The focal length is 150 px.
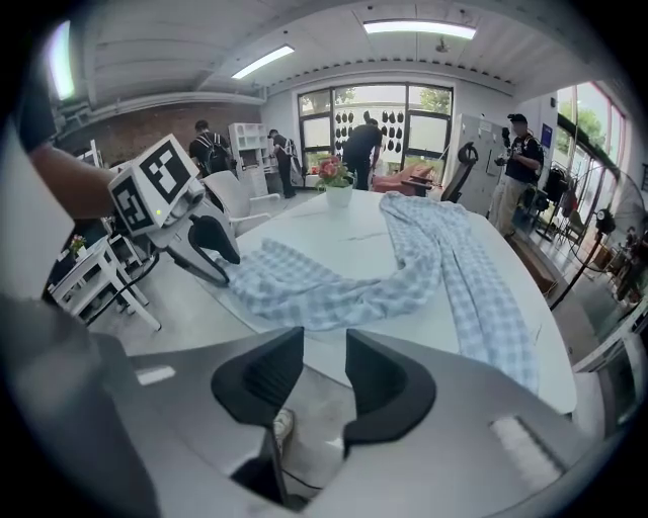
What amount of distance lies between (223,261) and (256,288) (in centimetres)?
10.2

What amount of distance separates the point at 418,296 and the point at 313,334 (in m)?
0.13

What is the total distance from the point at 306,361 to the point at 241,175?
168.55 inches

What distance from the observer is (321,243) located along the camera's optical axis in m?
0.31

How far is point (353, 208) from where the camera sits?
47.6 cm

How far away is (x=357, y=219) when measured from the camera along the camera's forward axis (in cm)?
40.9

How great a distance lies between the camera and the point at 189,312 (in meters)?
0.18

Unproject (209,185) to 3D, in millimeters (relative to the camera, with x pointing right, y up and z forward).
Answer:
(-778, 451, 799)

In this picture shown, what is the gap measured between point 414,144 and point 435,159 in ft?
1.83

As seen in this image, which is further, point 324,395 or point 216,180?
point 216,180

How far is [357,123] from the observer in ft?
9.23

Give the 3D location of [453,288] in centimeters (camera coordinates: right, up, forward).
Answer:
(18.8, -5.2, 18.9)

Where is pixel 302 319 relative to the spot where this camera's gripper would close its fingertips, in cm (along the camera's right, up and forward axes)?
(-2.3, -2.2, 6.1)

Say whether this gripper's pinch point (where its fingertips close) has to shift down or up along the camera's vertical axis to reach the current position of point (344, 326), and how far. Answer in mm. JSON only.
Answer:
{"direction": "down", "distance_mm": 28}

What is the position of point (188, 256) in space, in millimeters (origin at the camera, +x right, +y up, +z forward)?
(-174, -2, 152)

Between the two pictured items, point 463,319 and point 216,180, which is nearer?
point 463,319

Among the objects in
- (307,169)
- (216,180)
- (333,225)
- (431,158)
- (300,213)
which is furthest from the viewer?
(307,169)

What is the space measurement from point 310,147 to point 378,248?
14.448 ft

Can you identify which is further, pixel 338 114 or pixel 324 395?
pixel 338 114

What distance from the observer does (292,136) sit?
129.22 inches

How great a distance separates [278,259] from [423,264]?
0.771 ft

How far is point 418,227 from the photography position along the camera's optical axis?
1.152ft

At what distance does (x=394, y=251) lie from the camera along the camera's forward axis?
27.9 centimetres

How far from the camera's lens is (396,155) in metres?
2.88

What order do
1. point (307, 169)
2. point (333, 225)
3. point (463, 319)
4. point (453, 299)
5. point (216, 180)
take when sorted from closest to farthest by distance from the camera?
1. point (463, 319)
2. point (453, 299)
3. point (333, 225)
4. point (216, 180)
5. point (307, 169)

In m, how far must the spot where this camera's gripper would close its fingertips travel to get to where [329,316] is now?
0.07

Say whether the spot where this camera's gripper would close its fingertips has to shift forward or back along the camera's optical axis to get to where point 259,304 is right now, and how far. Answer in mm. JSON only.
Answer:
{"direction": "forward", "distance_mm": 71}
